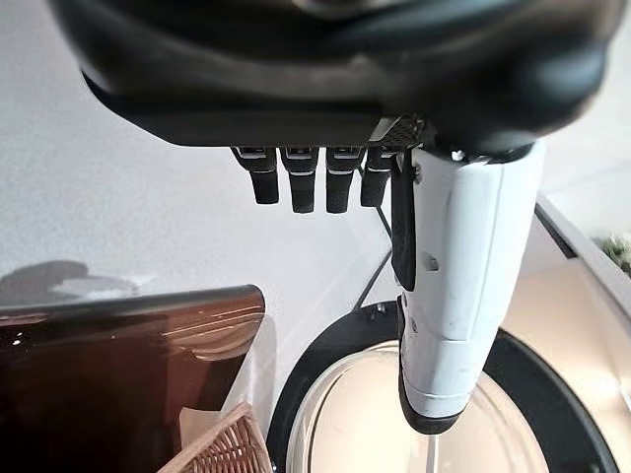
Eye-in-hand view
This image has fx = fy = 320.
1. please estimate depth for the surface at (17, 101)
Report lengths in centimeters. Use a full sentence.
In camera coordinates, the surface at (17, 101) has a depth of 50.6 cm.
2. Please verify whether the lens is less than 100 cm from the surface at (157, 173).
yes
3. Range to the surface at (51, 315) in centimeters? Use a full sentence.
The z-distance from the camera to the surface at (51, 315) is 22.3 cm.
